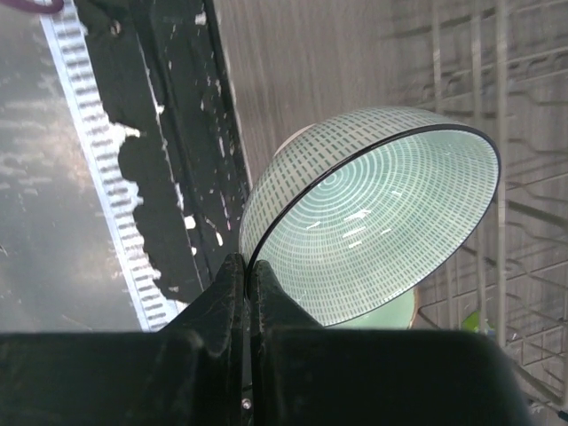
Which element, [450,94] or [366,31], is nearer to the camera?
[366,31]

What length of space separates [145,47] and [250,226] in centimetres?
25.1

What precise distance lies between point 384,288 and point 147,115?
24.6 cm

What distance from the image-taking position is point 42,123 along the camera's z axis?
0.303m

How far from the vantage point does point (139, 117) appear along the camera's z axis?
32.4cm

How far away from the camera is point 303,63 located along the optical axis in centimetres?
35.4

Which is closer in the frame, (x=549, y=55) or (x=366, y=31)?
(x=366, y=31)

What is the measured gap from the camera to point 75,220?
0.331 metres

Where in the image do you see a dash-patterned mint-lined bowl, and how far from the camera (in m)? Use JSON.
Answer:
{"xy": [364, 213], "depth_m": 0.190}

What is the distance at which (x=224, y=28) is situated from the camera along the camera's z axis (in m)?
0.326

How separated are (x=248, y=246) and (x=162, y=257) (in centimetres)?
25.7

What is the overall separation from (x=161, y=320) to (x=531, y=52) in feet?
1.551

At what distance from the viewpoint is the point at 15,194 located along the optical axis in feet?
1.022

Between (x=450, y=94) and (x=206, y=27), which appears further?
(x=450, y=94)

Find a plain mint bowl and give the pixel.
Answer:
(387, 311)

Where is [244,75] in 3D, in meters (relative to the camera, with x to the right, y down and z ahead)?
(-0.036, -0.122, 0.342)

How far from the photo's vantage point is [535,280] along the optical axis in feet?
1.687

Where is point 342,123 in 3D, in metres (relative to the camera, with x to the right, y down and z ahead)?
(0.019, -0.030, 0.130)

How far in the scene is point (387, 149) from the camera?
0.169 meters
